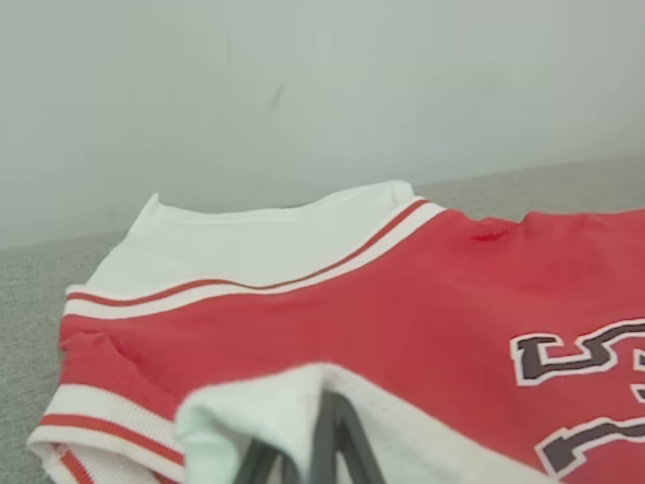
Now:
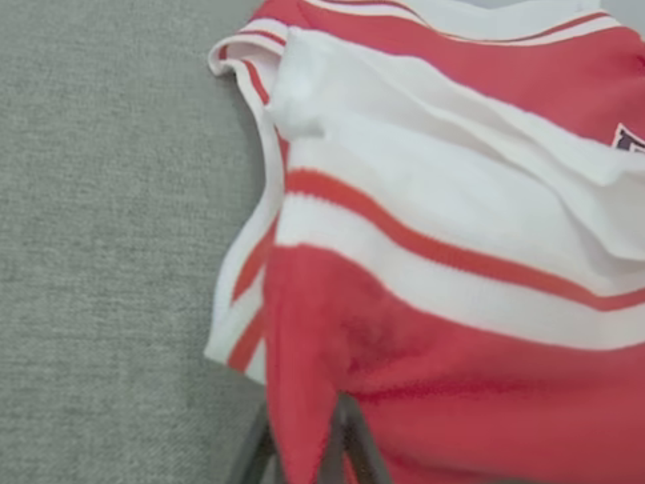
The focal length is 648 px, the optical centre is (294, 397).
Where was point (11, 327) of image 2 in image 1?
out of view
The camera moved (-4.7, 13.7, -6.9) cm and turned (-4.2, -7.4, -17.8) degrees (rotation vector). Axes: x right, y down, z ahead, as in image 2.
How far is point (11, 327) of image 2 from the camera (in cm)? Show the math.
Match in image 1: out of view, so can't triangulate
Estimated depth ~ 13.9 cm
